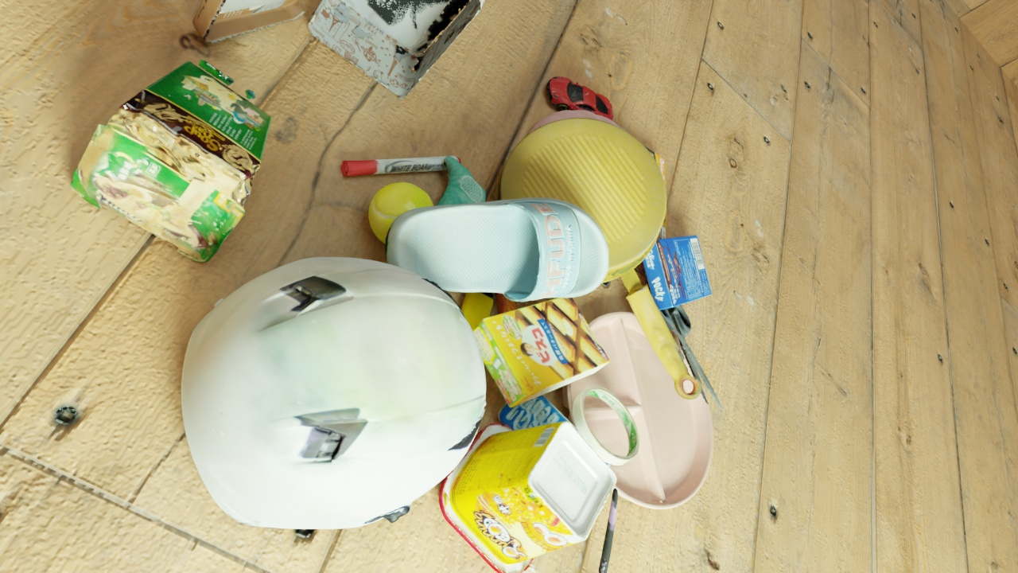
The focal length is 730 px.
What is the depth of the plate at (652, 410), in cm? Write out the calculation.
Edge pixels: (589, 323), (693, 495)
Physical size across the view ≈ 23.3 cm
Size in the image = √((693 − 589)² + (495 − 323)²) = 201 px
Depth = focal length × physical size ÷ size in the image = 730 × 23.3 ÷ 201 = 84.6 cm
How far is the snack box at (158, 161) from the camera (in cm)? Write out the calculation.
Edge pixels: (222, 72), (137, 226)
Physical size across the view ≈ 14.4 cm
Size in the image = √((222 − 137)² + (226 − 72)²) = 176 px
Depth = focal length × physical size ÷ size in the image = 730 × 14.4 ÷ 176 = 59.7 cm
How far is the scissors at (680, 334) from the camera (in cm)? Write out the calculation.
Edge pixels: (670, 307), (722, 410)
Physical size across the view ≈ 14.2 cm
Size in the image = √((722 − 670)² + (410 − 307)²) = 115 px
Depth = focal length × physical size ÷ size in the image = 730 × 14.2 ÷ 115 = 90.1 cm
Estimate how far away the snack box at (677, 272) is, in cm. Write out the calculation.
Edge pixels: (665, 237), (681, 305)
Physical size across the view ≈ 8.9 cm
Size in the image = √((681 − 665)² + (305 − 237)²) = 70 px
Depth = focal length × physical size ÷ size in the image = 730 × 8.9 ÷ 70 = 92.8 cm
